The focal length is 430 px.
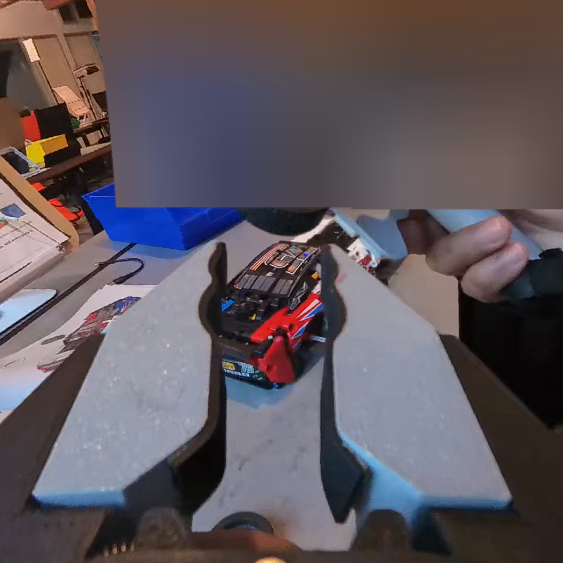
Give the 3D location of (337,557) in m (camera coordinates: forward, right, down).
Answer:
(0.052, 0.007, 0.034)

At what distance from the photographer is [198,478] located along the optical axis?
71 mm

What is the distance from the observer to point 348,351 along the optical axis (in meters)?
0.090

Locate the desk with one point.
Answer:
(262, 457)

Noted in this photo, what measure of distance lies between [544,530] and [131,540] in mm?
60

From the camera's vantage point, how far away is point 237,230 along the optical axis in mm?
765

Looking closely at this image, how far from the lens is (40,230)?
0.667m

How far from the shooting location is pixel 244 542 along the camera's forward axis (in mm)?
251

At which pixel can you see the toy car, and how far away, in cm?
[271, 316], 39.6 cm

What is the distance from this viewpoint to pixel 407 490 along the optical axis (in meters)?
0.064

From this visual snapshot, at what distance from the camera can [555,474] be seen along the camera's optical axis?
0.066 metres

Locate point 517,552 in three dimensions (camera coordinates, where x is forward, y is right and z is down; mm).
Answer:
(57, 31, 36)

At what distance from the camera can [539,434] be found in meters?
0.072
